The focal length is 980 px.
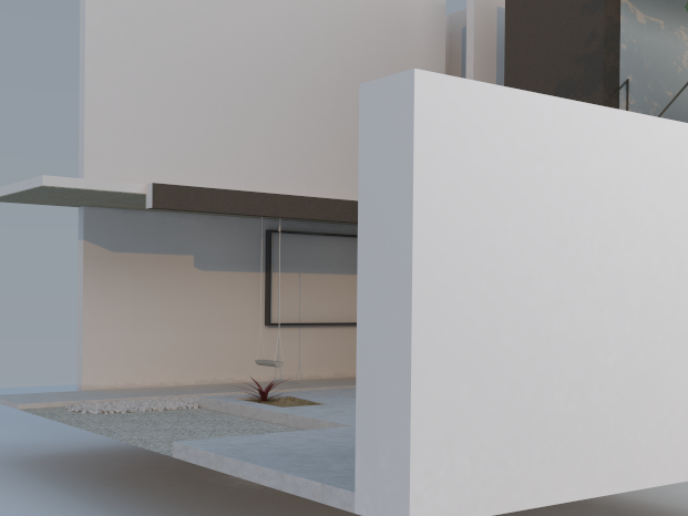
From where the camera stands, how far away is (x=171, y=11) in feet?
41.3

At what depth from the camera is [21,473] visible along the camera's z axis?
1016 centimetres

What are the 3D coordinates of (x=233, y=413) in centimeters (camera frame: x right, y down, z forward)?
(-111, 157, 991)

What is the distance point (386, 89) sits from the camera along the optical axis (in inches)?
206

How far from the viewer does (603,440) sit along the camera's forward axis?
578 centimetres

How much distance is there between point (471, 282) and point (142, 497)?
4907 millimetres

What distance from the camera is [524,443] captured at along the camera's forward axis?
541 centimetres

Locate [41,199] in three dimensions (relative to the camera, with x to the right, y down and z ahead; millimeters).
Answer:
(-3336, -635, 11159)

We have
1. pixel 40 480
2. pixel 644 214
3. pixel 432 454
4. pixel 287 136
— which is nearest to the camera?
pixel 432 454

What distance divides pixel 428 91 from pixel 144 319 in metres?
7.91

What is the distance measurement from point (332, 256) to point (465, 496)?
28.9 feet

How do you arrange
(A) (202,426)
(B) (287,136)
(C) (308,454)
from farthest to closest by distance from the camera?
(B) (287,136) → (A) (202,426) → (C) (308,454)

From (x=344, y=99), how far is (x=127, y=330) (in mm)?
4526

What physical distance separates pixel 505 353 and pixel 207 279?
25.9 feet

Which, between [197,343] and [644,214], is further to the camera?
[197,343]

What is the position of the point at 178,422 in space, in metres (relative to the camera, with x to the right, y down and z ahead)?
(-1.54, 1.55, 9.25)

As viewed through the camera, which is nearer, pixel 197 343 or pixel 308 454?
pixel 308 454

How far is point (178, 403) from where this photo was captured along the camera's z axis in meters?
10.6

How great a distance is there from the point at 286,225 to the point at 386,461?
8.53m

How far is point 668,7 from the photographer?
1267 cm

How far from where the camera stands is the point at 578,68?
1224 centimetres

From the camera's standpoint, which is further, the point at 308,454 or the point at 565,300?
the point at 308,454

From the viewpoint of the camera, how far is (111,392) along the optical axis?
11584 millimetres
